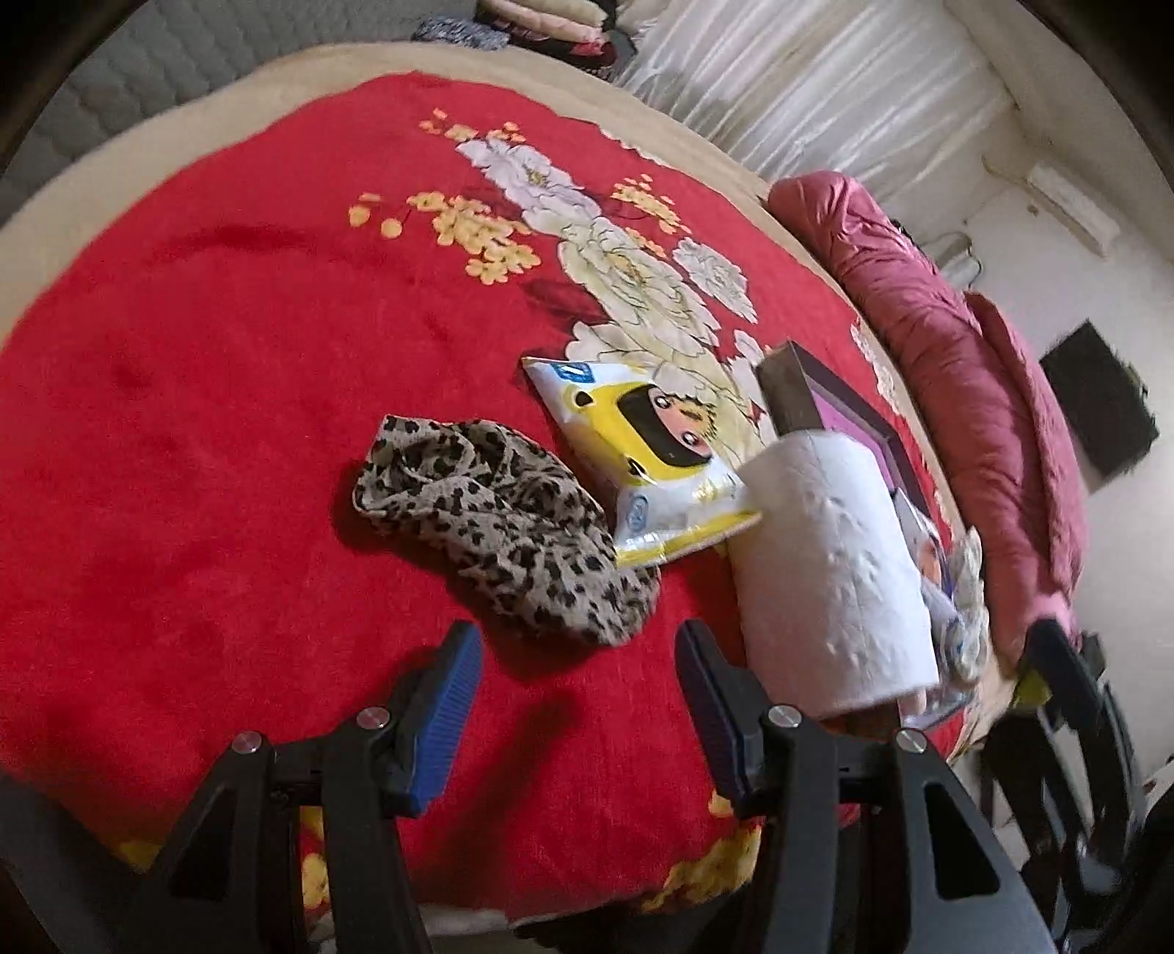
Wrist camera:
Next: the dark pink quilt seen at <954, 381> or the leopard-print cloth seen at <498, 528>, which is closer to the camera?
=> The leopard-print cloth
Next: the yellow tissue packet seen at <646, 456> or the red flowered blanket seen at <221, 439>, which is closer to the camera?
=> The red flowered blanket
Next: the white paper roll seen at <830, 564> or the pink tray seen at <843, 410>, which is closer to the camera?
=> The white paper roll
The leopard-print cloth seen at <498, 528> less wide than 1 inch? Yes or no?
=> No
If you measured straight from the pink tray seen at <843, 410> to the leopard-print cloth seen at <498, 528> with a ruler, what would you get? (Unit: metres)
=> 0.390 metres
